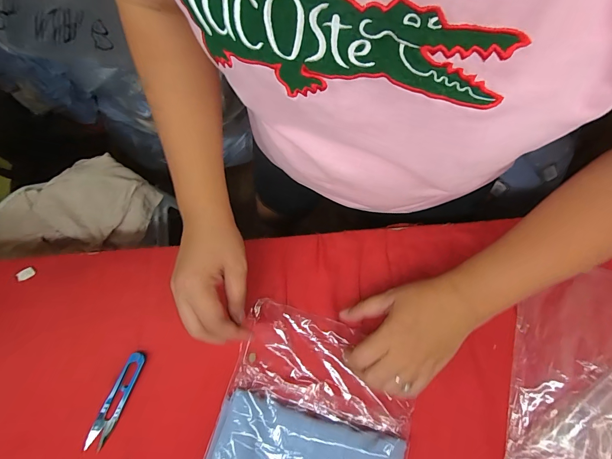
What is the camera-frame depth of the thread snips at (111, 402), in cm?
39.4
